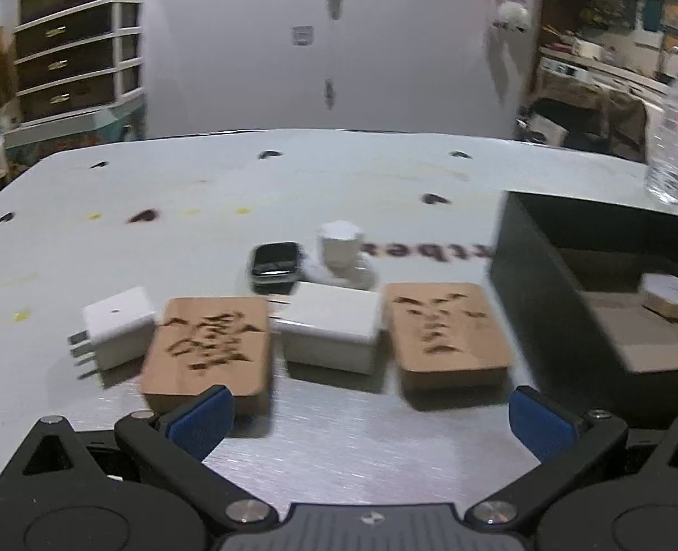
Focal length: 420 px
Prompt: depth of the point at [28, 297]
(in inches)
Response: 10.5 in

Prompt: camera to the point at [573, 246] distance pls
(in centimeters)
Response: 28.7 cm

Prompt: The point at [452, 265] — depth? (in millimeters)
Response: 313 mm

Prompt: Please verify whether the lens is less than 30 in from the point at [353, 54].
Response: No

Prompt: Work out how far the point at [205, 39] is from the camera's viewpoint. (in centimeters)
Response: 99.3 cm

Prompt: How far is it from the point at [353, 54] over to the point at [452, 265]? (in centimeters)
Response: 94.8 cm

